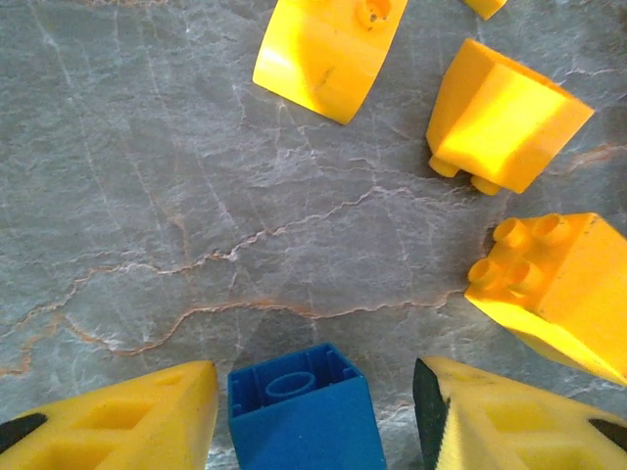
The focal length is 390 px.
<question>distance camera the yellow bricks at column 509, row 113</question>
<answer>Around 10.2cm</answer>
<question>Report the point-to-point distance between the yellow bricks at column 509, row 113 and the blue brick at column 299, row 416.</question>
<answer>Around 9.4cm</answer>
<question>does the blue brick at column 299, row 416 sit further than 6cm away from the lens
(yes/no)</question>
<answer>Yes</answer>
